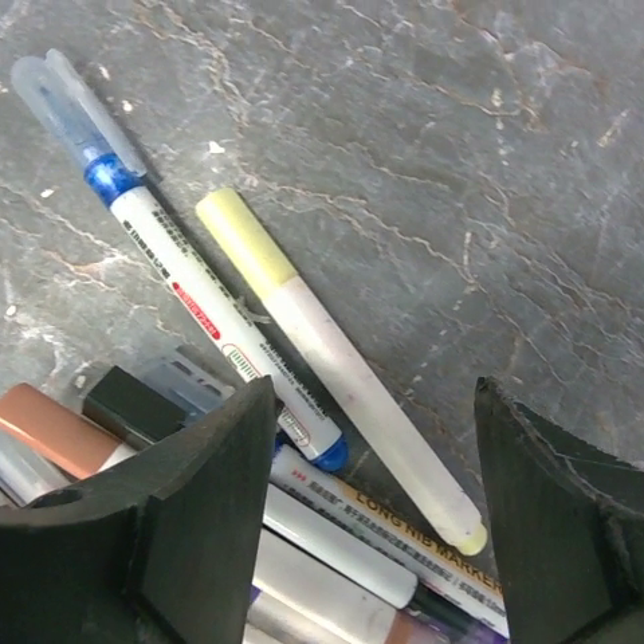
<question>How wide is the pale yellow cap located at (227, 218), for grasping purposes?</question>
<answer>1.2 cm</answer>
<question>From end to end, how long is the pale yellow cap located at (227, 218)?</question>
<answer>3.0 cm</answer>
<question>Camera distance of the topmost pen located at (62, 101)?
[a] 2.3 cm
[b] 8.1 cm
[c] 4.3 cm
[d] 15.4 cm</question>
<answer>d</answer>
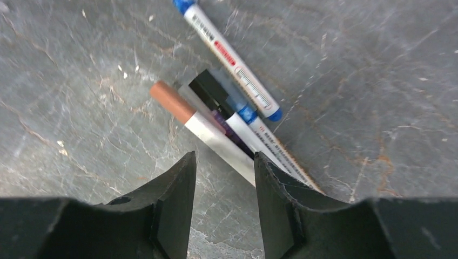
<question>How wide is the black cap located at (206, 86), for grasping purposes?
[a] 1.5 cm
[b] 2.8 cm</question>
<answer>a</answer>
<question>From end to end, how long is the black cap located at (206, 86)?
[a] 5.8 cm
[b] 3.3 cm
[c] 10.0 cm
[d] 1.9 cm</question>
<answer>b</answer>
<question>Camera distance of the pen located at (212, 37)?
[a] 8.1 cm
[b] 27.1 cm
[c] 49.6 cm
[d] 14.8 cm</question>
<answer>d</answer>
